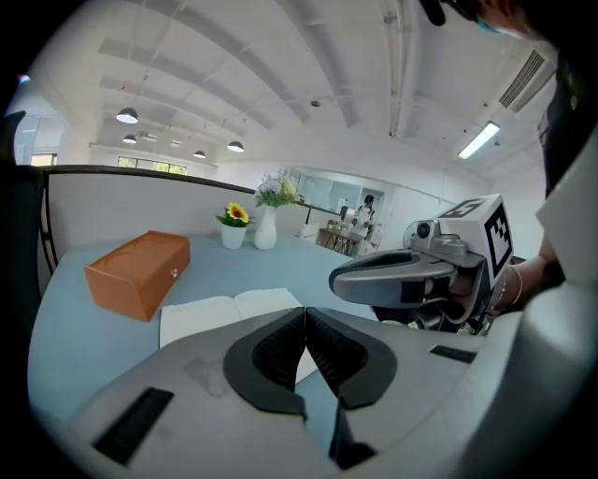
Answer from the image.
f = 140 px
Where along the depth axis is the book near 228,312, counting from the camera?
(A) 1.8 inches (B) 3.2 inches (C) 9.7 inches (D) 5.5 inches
C
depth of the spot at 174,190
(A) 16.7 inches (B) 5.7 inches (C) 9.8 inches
A
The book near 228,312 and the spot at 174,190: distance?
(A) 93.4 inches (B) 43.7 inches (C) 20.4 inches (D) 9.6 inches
C
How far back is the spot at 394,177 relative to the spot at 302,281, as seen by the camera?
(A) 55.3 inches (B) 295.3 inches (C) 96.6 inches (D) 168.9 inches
C
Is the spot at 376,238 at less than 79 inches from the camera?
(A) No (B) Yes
A
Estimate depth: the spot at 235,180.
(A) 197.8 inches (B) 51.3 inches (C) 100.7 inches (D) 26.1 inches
A
